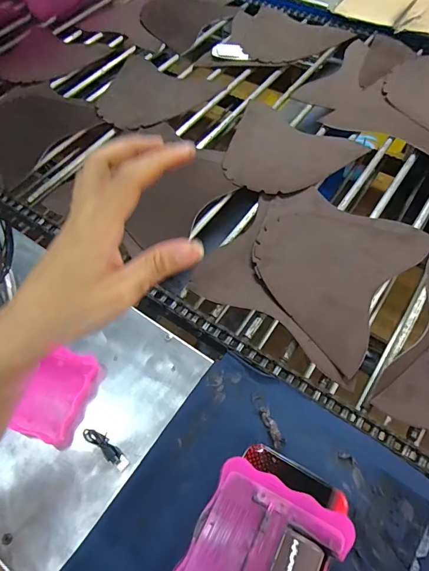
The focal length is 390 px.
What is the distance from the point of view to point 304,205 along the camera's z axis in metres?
0.64

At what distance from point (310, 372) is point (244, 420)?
0.362ft

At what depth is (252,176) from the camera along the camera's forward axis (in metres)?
0.67

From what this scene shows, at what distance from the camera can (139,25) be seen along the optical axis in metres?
0.95

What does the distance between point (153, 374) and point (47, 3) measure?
101.3cm

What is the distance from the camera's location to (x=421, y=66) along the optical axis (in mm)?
786

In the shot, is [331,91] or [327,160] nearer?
[327,160]

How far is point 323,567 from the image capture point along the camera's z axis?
282 mm

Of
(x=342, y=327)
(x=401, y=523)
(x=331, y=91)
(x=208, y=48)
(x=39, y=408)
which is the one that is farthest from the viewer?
(x=208, y=48)

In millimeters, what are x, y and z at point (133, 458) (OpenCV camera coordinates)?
(-91, 195, 436)

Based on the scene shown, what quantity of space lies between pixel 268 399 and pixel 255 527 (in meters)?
0.18

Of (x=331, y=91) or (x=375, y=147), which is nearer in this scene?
(x=375, y=147)

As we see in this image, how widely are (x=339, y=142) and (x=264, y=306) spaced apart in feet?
1.25

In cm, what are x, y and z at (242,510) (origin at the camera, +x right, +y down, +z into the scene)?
(2.1, 17.2, 29.5)

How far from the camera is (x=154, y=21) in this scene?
96.3cm

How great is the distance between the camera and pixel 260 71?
0.84 m

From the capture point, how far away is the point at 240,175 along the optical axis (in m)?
0.67

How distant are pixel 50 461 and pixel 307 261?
42.6 cm

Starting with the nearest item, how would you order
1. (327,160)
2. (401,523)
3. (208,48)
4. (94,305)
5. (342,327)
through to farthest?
(94,305) < (401,523) < (342,327) < (327,160) < (208,48)

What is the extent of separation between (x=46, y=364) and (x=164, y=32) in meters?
0.85

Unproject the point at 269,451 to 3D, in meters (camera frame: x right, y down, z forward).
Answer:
(0.049, 0.150, 0.350)

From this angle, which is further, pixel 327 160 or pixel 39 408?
pixel 327 160

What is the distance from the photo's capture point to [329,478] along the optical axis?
412mm
